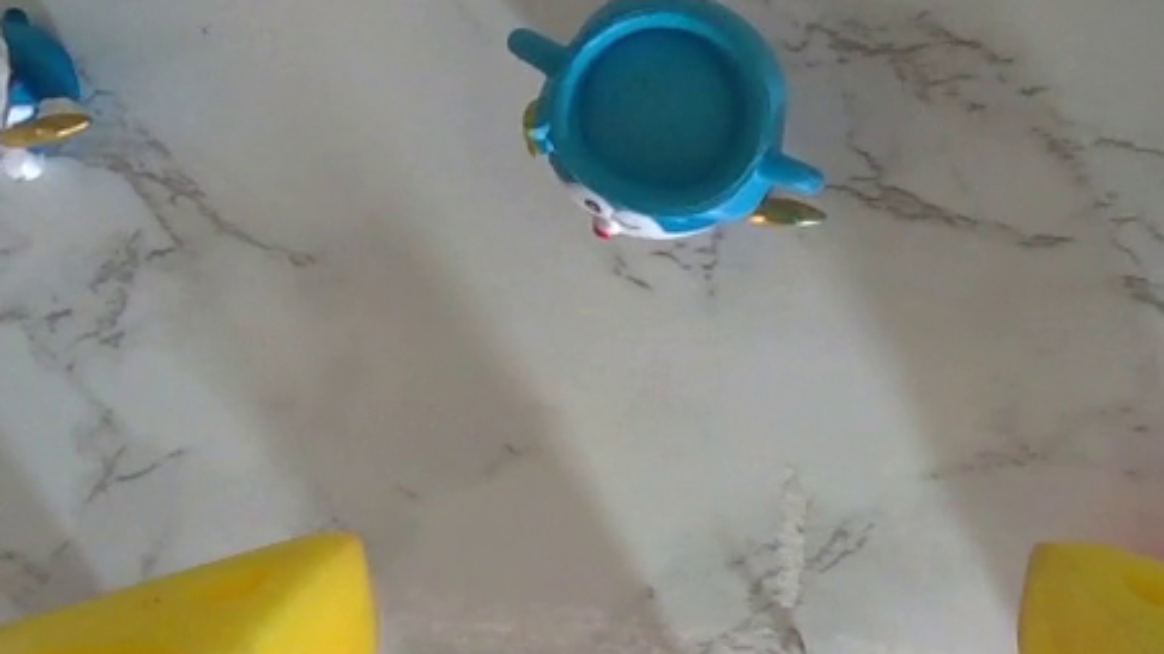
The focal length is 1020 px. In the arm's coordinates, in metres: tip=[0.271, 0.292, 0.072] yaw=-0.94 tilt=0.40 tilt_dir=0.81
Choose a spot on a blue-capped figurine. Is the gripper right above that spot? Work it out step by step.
Blue-capped figurine: pixel (655, 117)
Spot straight below the gripper: (731, 430)
Error right in the image ≈ -0.006 m
Error up in the image ≈ 0.045 m
Image right, in the arm's axes = (cos(yaw), sin(yaw)) = (cos(-0.94), sin(-0.94)) = (0.590, -0.808)
Image up, in the arm's axes = (-sin(yaw), cos(yaw)) = (0.808, 0.590)
Move = error right × image right + error up × image up = -0.006 × (0.590, -0.808) + 0.045 × (0.808, 0.590) = (0.033, 0.031) m
New position = tip + move = (0.271, 0.292) + (0.033, 0.031) = (0.304, 0.323) m
Distance to move = √(0.033² + 0.031²) = 0.045 m
Lined up (within 0.02 m)? 0.045 ≥ 0.02, so no
